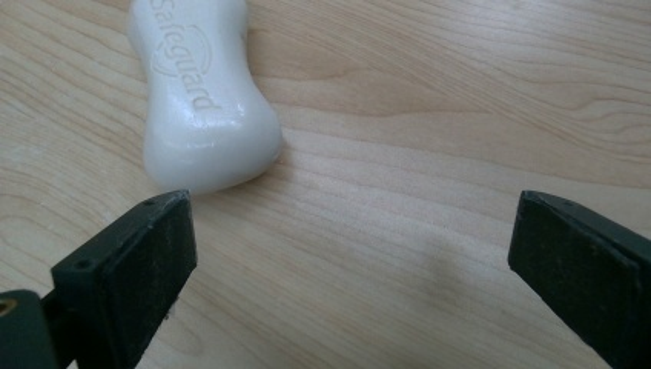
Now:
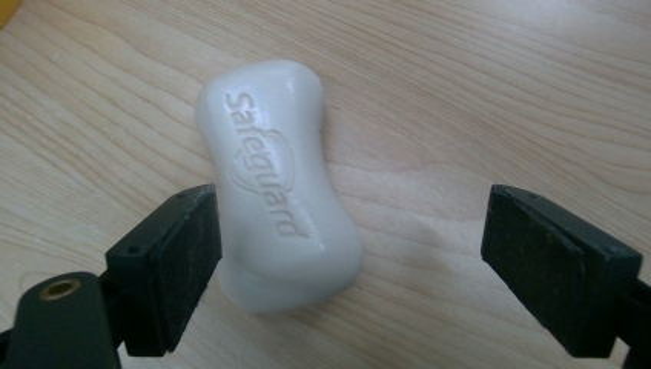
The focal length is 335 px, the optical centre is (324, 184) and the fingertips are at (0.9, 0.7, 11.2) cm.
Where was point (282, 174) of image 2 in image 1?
[199, 60]
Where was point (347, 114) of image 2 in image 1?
[276, 35]
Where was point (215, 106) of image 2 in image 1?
[140, 9]
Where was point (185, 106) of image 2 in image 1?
[124, 38]
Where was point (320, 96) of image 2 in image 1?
[241, 7]
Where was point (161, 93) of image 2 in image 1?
[103, 28]
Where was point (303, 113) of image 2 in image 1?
[221, 13]
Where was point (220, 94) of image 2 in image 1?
[144, 0]
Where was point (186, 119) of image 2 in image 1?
[125, 49]
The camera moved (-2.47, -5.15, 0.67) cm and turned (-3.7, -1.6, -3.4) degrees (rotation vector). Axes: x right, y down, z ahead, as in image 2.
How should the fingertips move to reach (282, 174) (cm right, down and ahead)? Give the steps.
Same point in image 1: (199, 60)
Lens distortion: small
Corrected for the turn = (199, 60) rotated by (3.7, 1.6, 3.4) degrees = (215, 29)
Disparity in y = 29 - 174 = -145 px
Pixels from centre = 29 - 184 = -155 px
Depth = (focal length * move down - pixels from centre * move ahead) / disparity = (335 * (-5.15) - (-155) * 0.67) / (-145) = (-1725.25 - (-103.85)) / (-145) = -1621.4 / (-145) = 11.2 cm
Right of the camera = (x - centre x) * depth / focal length = (282 - 324) * 11.2 / 335 = -1.4 cm
Down from the camera = (y - centre y) * depth / focal length = (174 - 184) * 11.2 / 335 = -0.3 cm
From the fingertips = (right, down, depth) - fingertips = (-1.4, -0.3, 11.2) - (0.9, 0.7, 11.2) = (-2.3, -1.0, 0.0) cm
Between the fingers? maybe
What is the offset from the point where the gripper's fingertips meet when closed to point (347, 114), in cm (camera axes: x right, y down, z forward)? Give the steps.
Same point in image 1: (276, 35)
Lens distortion: small
Corrected for the turn = (276, 35) rotated by (3.7, 1.6, 3.4) degrees = (294, 6)
Disparity in y = 6 - 114 = -108 px
Pixels from centre = 6 - 184 = -178 px
Depth = (focal length * move down - pixels from centre * move ahead) / disparity = (335 * (-5.15) - (-178) * 0.67) / (-108) = (-1725.25 - (-119.26)) / (-108) = -1605.99 / (-108) = 14.9 cm
Right of the camera = (x - centre x) * depth / focal length = (347 - 324) * 14.9 / 335 = 1.0 cm
Down from the camera = (y - centre y) * depth / focal length = (114 - 184) * 14.9 / 335 = -3.1 cm
From the fingertips = (right, down, depth) - fingertips = (1.0, -3.1, 14.9) - (0.9, 0.7, 11.2) = (0.1, -3.8, 3.7) cm
Between the fingers? no
